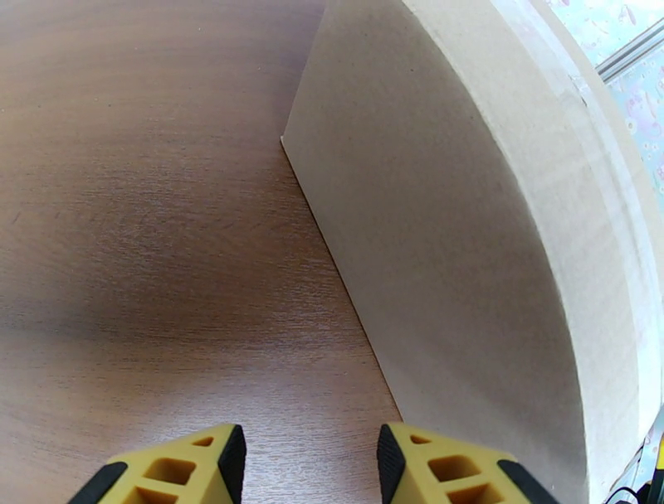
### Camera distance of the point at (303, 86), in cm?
Estimated at 17.3 cm.

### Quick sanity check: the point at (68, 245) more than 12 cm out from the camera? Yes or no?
Yes

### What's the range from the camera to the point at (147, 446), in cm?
Roughly 17.7 cm.

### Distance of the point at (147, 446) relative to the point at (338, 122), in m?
It comes to 0.217 m.

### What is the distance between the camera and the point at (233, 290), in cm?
Roughly 21.1 cm.

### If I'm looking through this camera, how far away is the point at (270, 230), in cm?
It's 22.4 cm away.

